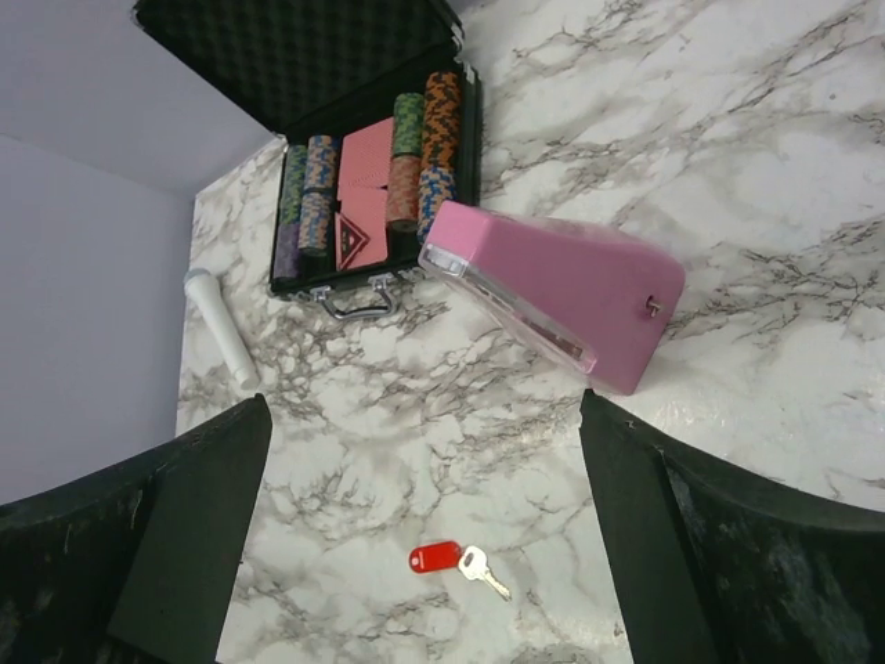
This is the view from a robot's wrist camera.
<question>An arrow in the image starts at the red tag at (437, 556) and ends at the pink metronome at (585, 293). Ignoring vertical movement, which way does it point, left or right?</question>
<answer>right</answer>
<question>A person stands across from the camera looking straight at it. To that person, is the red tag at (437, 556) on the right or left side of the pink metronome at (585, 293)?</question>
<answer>right</answer>
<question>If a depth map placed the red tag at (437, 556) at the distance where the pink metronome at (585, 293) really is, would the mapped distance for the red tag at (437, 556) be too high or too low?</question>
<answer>too low</answer>
